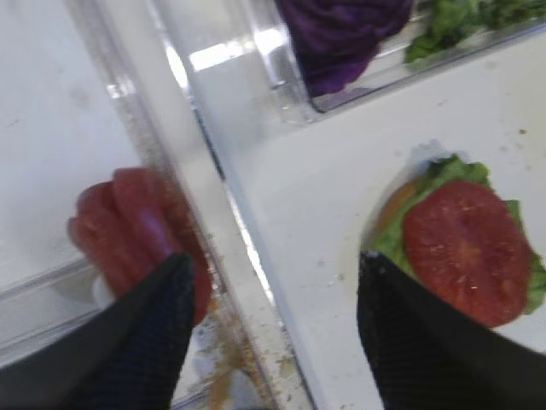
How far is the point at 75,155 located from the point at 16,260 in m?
0.062

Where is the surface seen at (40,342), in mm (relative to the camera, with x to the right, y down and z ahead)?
(-126, 85, 227)

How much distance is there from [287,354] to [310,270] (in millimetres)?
56

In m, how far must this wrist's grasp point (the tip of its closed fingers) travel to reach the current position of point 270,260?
0.126

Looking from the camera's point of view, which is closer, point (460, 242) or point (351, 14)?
point (351, 14)

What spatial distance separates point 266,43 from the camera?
18.5 cm

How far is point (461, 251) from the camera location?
0.235 meters

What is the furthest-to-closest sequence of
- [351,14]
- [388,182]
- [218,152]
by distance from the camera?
[388,182] > [218,152] > [351,14]

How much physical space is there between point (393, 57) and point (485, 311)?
15.3 centimetres

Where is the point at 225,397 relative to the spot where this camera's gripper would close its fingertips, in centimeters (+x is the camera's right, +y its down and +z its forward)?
(-2.3, 6.9, 7.2)

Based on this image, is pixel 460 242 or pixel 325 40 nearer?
pixel 325 40

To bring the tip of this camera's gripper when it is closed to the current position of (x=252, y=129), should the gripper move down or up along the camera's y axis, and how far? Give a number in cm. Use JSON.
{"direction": "up", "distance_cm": 5.9}

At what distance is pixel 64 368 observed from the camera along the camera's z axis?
0.210 feet

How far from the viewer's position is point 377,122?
24.9 centimetres

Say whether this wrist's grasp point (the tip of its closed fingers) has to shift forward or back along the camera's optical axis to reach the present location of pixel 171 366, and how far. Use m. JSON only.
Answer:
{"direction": "back", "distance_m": 0.023}

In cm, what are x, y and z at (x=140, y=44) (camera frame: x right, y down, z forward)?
(-6.8, -7.1, 21.5)

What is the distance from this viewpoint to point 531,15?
254 millimetres

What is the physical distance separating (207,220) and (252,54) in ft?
0.312

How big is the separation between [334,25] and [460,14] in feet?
0.244

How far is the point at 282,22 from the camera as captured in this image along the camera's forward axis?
7.86 inches

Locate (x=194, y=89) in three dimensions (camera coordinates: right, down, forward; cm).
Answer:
(-4.3, -5.1, 22.4)

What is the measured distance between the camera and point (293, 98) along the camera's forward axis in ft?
0.618

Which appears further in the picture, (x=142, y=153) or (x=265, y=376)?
(x=265, y=376)

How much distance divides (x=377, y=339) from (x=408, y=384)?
1.9 cm

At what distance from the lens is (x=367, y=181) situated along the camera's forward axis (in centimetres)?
25.2

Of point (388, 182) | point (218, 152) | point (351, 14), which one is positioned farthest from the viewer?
point (388, 182)

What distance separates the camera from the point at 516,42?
0.263m
